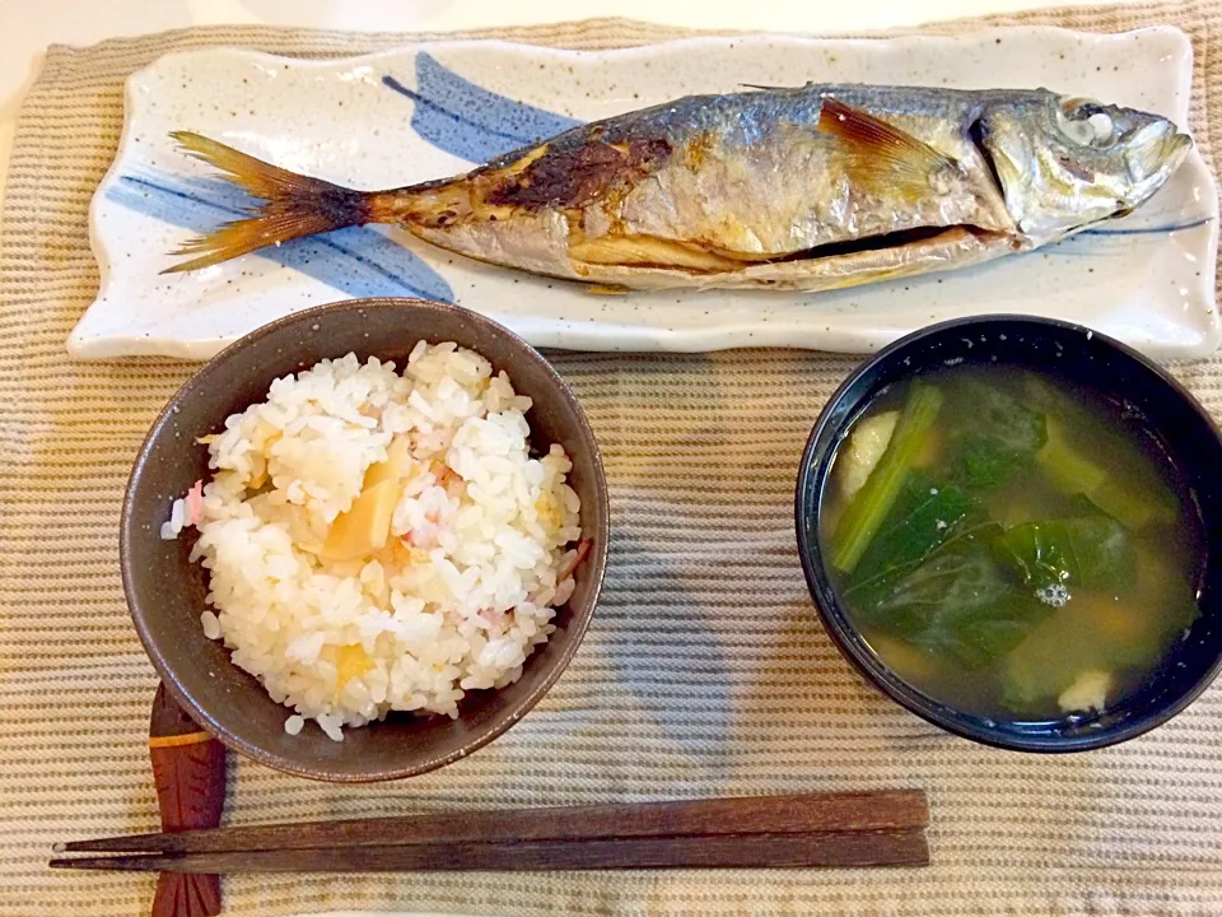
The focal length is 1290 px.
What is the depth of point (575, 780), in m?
0.356
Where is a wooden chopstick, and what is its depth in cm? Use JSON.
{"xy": [554, 855], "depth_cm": 33.1}
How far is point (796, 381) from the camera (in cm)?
38.8
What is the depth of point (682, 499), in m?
0.378
